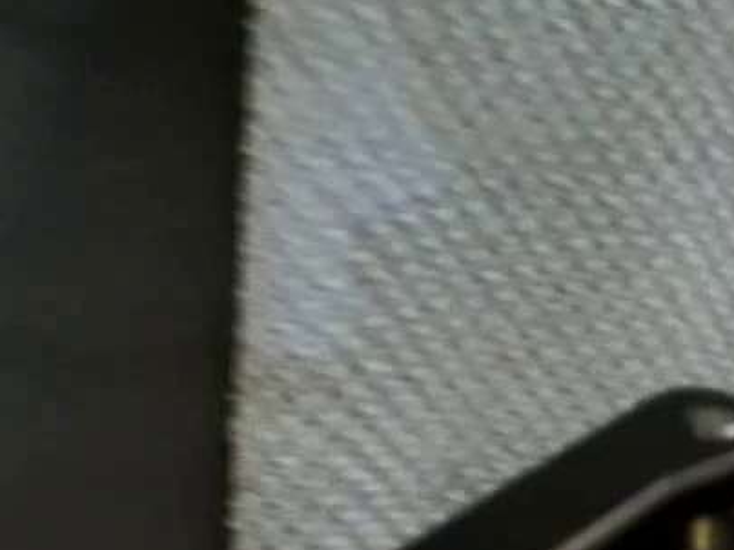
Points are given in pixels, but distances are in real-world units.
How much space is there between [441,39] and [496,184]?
0.082 ft

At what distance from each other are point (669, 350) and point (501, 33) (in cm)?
6.5

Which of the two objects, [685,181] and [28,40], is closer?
[28,40]

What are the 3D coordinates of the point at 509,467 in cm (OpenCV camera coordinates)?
(2.4, 3.3, 22.9)

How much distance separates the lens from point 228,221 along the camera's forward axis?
211 millimetres

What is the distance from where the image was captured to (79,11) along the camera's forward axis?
0.196 m

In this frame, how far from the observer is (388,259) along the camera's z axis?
0.683ft

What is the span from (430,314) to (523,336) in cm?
1.7

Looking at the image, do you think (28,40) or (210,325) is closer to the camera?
(28,40)

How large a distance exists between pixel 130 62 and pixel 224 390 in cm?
5.3

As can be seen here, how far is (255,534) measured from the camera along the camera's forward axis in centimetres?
22.2

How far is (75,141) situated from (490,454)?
8.2 cm

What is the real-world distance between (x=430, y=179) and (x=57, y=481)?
72 millimetres

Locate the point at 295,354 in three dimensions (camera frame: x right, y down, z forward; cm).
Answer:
(-1.0, 1.2, 21.1)

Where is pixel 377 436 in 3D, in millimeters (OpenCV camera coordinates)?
(2, 25, 217)

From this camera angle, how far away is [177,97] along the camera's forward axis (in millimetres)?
203

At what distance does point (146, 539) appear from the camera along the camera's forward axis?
0.741ft

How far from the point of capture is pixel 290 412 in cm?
21.4

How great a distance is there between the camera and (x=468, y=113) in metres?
0.204

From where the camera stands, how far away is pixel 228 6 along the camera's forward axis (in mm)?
200
